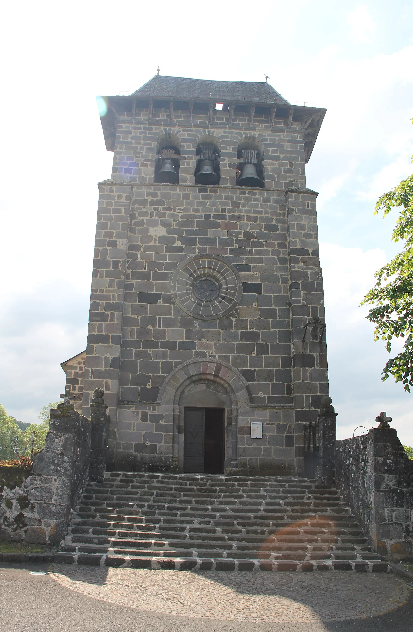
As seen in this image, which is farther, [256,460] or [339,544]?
[256,460]

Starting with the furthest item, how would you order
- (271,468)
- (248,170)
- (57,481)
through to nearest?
(248,170), (271,468), (57,481)

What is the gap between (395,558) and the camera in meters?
7.59

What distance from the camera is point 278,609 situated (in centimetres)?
538

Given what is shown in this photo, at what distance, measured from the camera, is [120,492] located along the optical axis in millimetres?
9273

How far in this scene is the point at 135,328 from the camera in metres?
12.8

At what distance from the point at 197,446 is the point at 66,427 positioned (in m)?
5.05

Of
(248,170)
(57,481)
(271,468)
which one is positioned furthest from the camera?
(248,170)

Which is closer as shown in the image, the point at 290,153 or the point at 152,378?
the point at 152,378

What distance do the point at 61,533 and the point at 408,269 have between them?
27.1ft

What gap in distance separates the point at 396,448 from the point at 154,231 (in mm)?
8707

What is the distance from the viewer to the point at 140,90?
15.8 m

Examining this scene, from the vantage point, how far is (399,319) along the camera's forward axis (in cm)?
998

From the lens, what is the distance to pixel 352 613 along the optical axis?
17.6 ft

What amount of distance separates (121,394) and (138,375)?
0.63 metres

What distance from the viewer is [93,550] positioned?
7184 mm

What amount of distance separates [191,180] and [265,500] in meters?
9.52

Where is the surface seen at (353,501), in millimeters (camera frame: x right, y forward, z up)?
(2748, 8859, -3465)

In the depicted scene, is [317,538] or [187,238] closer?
[317,538]

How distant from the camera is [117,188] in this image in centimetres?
1398

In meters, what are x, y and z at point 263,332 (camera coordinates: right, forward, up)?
(1.56, 12.93, -0.44)

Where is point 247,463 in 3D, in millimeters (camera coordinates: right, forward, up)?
(1021, 11914, -3718)

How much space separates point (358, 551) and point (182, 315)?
715 cm
